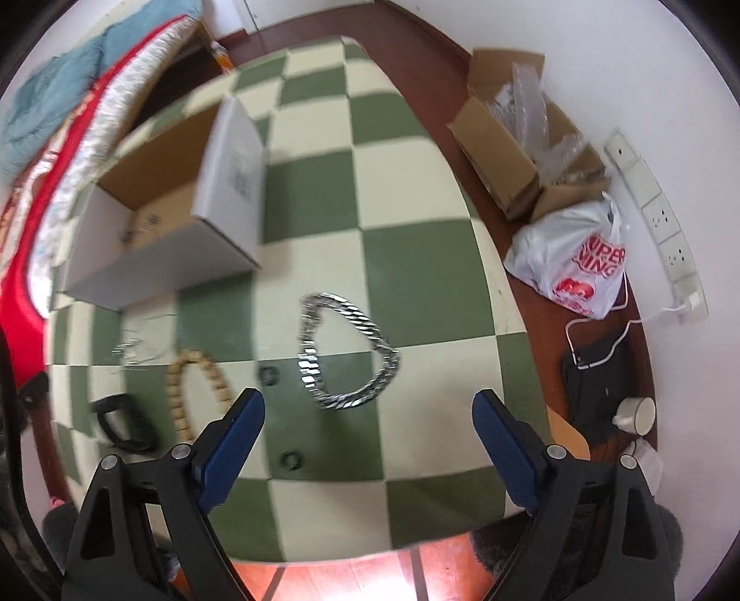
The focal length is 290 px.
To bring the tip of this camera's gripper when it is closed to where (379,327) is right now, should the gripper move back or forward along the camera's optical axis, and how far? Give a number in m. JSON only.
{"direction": "forward", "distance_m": 0.034}

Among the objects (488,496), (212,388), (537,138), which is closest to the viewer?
(488,496)

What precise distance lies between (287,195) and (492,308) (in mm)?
160

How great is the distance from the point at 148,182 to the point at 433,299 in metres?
0.27

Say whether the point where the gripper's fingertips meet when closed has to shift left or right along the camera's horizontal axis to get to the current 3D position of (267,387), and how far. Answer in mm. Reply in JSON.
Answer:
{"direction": "left", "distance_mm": 62}

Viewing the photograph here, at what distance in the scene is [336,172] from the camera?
0.19m

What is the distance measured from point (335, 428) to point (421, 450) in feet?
0.17

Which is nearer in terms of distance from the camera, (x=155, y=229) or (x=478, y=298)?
(x=478, y=298)

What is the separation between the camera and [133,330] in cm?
18.3

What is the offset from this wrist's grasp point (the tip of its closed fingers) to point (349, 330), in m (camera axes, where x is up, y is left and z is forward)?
(0.027, 0.012, 0.036)

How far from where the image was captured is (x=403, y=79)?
2.547ft

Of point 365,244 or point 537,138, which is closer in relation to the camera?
point 365,244

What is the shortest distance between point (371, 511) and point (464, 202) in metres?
0.21

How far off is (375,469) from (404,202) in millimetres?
168

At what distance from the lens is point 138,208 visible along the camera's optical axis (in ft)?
0.69

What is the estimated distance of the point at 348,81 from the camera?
21.7 cm

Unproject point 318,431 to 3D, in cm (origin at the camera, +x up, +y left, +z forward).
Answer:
(-6.8, 2.8, 15.4)

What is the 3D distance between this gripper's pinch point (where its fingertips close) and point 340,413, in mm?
37

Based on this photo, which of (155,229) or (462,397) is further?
(155,229)

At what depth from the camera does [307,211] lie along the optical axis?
0.18 meters

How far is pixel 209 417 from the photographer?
6.38 inches

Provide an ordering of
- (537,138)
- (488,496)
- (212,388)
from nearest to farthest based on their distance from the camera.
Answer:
(488,496) → (212,388) → (537,138)

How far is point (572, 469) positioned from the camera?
0.06 meters

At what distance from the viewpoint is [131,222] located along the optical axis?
209 mm

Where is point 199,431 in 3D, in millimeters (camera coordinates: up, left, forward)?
(-81, 116, 160)

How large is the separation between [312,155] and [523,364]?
21.1cm

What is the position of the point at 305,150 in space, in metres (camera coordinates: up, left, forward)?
(0.132, 0.051, 0.199)
